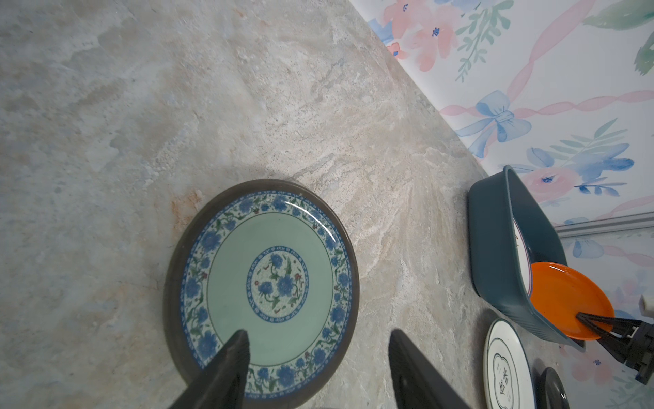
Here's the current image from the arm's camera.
Prompt: Within 3cm, is the end effector aimed at the teal plate near (262, 271)? (yes/no)
Response: No

Prompt: From the fingertips, how far forward (along the gripper axis) is the teal plate near (262, 271)? Roughly is fine.
Response: Roughly 7cm

